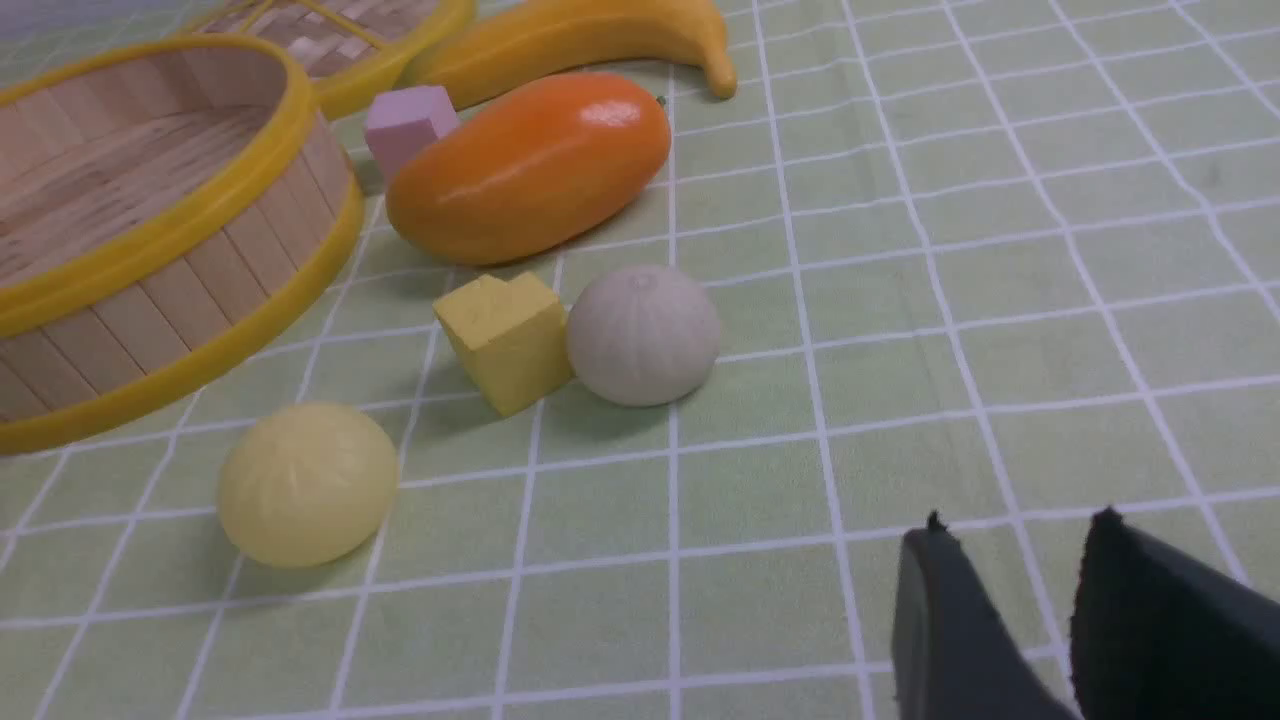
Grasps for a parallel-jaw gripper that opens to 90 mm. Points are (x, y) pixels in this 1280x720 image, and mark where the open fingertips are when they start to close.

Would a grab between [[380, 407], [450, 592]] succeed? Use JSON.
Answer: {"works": false, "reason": "slips"}

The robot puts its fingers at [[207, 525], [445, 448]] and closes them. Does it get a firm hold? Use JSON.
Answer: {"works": true}

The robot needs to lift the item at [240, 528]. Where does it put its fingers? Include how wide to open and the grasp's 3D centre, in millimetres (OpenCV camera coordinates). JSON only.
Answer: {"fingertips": [[219, 584], [427, 435]], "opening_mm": 77, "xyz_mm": [-108, 42, 295]}

